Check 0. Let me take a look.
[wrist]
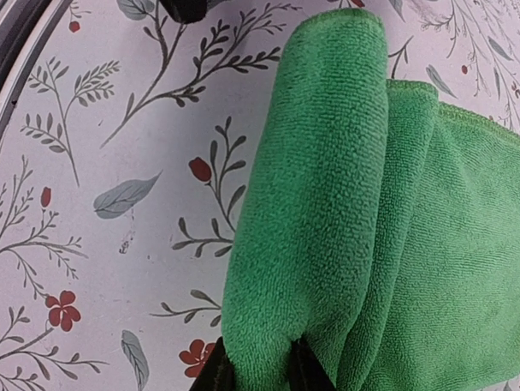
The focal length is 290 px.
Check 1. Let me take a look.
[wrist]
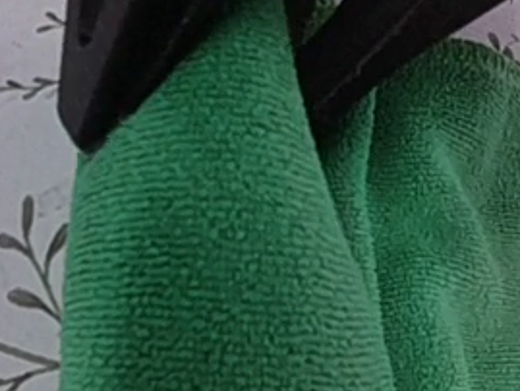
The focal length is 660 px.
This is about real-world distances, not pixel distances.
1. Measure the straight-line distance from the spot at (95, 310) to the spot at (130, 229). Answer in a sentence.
I'd say 11mm.
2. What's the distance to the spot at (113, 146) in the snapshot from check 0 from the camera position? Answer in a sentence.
That's 109mm.
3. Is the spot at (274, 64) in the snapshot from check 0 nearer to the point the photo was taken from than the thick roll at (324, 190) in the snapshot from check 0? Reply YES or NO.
NO
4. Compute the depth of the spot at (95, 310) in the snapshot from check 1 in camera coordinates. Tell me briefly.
Roughly 81mm.
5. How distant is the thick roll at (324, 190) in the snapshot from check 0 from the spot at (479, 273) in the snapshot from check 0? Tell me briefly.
Around 111mm, point to point.
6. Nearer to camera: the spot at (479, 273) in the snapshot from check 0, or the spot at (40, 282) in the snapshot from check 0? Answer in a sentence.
The spot at (40, 282) in the snapshot from check 0 sits closer.
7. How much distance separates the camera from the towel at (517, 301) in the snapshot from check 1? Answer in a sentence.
It's roughly 156mm from the lens.
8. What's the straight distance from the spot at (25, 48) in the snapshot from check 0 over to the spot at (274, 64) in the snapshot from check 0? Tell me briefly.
Roughly 153mm.
